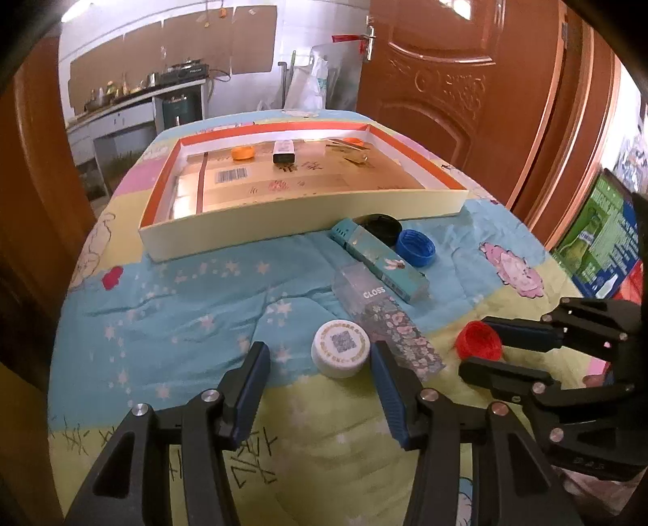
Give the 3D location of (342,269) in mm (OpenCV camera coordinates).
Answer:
(12, -8, 146)

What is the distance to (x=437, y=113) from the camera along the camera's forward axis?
584mm

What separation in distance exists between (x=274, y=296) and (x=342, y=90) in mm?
1741

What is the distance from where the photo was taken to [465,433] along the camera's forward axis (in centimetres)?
6.2

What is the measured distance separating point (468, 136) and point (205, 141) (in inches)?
25.98

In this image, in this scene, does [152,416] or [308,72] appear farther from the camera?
[308,72]

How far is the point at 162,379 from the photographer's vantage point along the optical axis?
0.10 m

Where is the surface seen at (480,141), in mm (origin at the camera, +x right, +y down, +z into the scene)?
(430, -383, 492)

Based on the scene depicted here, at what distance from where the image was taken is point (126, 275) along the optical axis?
14.5 cm

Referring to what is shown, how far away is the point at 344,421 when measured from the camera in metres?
0.11

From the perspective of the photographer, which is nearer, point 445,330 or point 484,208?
point 445,330

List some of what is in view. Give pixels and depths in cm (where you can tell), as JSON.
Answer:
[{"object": "cardboard tray", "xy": [299, 221], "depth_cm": 18.1}, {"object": "white cap", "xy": [341, 348], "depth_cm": 12.0}, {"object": "green box", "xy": [603, 239]}, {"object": "Hello Kitty box", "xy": [283, 152], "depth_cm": 25.5}, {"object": "patterned cloth", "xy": [182, 300], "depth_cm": 13.9}]

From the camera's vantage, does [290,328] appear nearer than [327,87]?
Yes

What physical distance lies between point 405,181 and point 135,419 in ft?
1.05

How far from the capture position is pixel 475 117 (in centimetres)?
47.0

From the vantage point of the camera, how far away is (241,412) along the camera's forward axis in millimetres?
73

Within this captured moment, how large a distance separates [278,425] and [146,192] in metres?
0.28

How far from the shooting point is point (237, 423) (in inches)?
2.68
